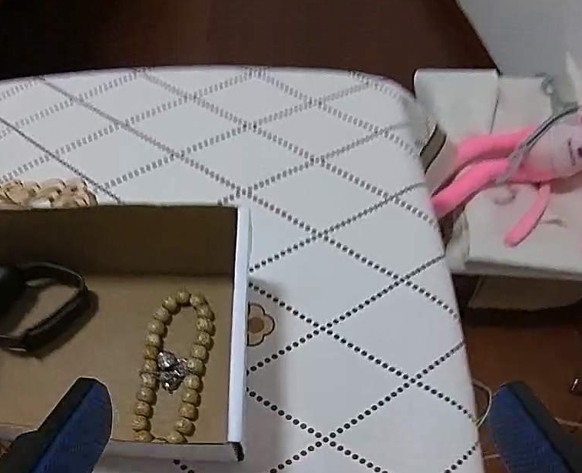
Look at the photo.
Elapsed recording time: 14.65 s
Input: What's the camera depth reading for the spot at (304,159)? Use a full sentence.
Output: In this image, the depth of the spot at (304,159) is roughly 356 millimeters.
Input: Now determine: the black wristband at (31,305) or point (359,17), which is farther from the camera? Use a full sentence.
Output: Of the pair the black wristband at (31,305) and point (359,17), the one farther out is point (359,17).
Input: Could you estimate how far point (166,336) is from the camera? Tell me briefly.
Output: Point (166,336) sits 267 millimeters from the camera.
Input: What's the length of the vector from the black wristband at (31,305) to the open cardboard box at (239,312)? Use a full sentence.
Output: The direct distance between the black wristband at (31,305) and the open cardboard box at (239,312) works out to 158 millimeters.
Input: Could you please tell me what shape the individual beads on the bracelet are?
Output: Round, like small balls
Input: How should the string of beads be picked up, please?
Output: Grip it gently by a few beads and lift slowly so the cord isn't strained.
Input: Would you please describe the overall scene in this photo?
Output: A table with a white cover patterned with crossing dotted lines holds an open box with a few items in and around it. To the right, a pink, long-limbed soft toy rests on a pale seat or cushioned surface. The floor beyond the table is dark reddish brown.
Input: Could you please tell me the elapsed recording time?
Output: 14.65 s
